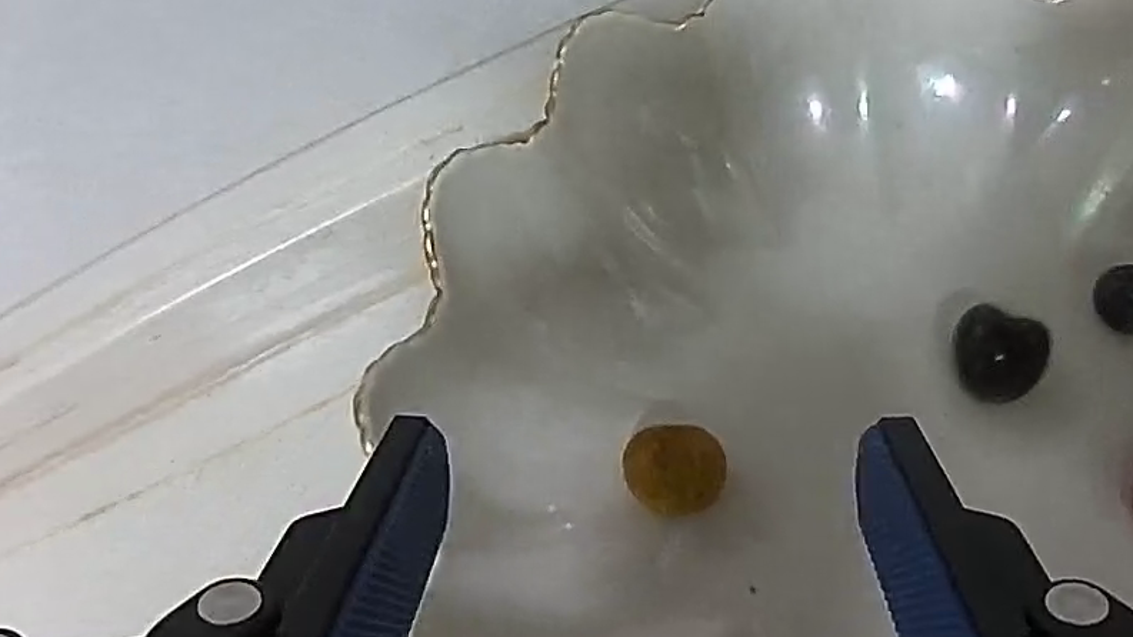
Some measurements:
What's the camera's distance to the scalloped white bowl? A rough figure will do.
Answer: 28 centimeters
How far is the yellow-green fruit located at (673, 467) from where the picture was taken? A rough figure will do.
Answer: 22 centimeters
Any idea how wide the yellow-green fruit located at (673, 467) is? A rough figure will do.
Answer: 3 centimeters
